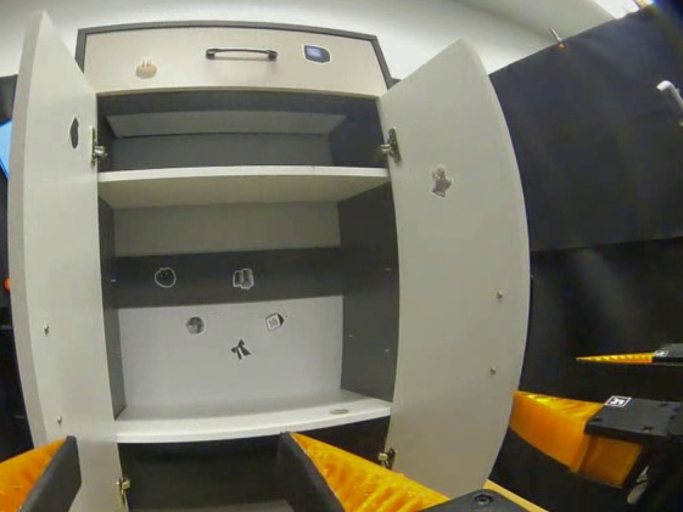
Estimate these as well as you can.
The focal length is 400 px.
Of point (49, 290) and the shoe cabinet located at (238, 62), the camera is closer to point (49, 290).
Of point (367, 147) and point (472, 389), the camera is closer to point (472, 389).
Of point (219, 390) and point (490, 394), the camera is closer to point (490, 394).
